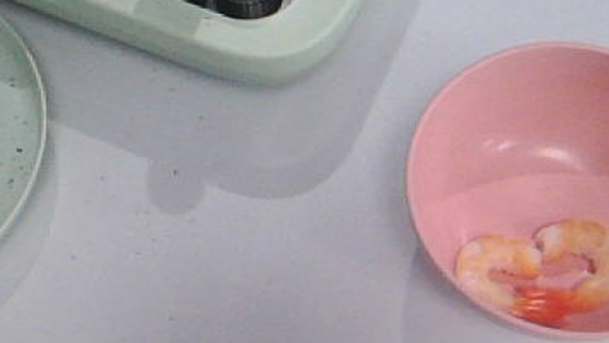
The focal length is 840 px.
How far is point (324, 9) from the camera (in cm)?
38.3
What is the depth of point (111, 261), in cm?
40.8
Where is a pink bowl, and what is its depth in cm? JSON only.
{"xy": [551, 133], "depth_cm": 40.0}
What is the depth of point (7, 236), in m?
0.414
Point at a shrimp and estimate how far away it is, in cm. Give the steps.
Pixel: (495, 258)
Endpoints: (461, 248), (525, 281)
Apparent size = √((525 − 461)² + (281 − 248)²) = 72 px
True size ≈ 3.2 cm
Distance = focal length × true size / apparent size = 840 × 3.2 / 72 = 37.3 cm
